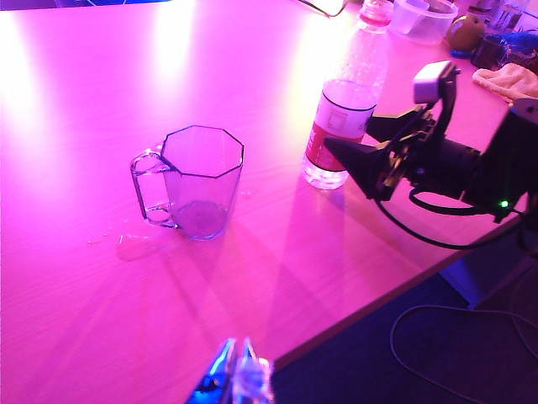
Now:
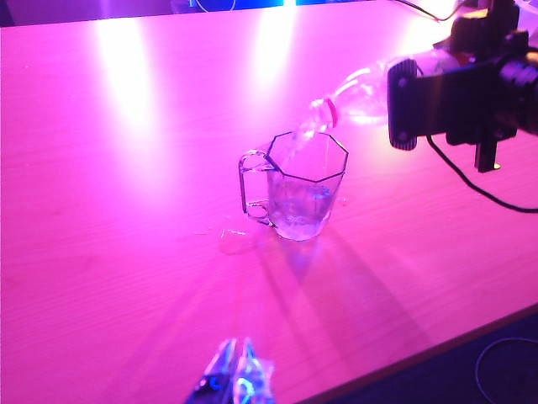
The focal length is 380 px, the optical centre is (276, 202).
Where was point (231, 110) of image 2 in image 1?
[127, 109]
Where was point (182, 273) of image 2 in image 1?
[79, 285]
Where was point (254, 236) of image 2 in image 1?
[156, 239]
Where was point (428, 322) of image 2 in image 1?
[330, 301]
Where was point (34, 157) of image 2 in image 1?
out of view
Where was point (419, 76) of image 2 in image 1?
moved
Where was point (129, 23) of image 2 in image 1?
[6, 19]
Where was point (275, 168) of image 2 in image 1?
[171, 168]
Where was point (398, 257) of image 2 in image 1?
[301, 244]
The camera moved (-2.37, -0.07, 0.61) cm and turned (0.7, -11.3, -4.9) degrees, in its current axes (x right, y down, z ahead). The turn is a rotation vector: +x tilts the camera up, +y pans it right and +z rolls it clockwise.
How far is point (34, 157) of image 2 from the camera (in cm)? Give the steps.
Same point in image 1: out of view, so can't triangulate
Estimated depth ≈ 49.2 cm
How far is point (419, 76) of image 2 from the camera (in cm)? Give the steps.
Same point in image 1: it moved, so can't triangulate
Estimated depth ≈ 30.3 cm
